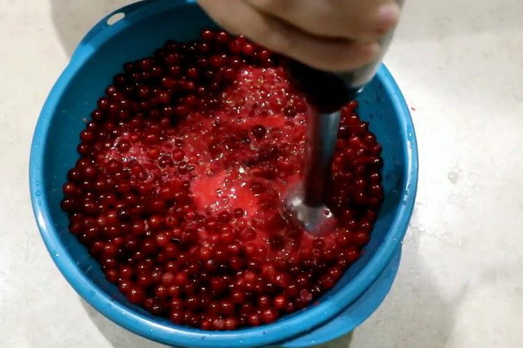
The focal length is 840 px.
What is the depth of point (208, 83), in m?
0.80
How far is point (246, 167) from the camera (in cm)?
76.3
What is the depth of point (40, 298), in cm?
79.5
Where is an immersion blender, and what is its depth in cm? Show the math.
Location: (323, 132)
Opposite edges: (302, 224), (397, 0)
Span in the image = sqrt((397 - 302)^2 + (224 - 0)^2) = 243 px
Real span: about 17.0 cm
Depth = focal length * real span / span in the image = 840 * 17.0 / 243 = 58.8 cm
